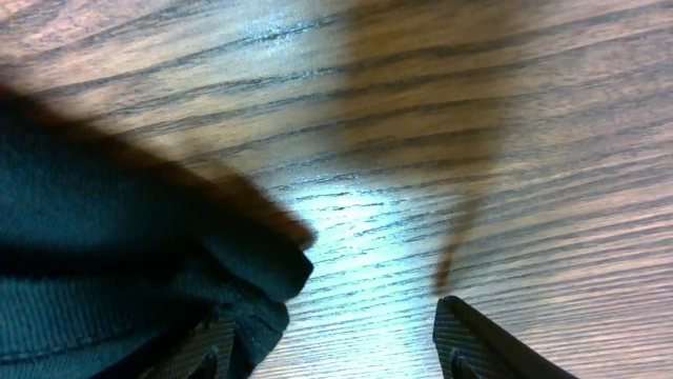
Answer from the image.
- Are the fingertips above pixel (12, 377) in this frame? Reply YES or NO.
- YES.
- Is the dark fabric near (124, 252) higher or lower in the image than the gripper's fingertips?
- Higher.
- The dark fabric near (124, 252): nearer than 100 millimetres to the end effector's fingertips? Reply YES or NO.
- YES.
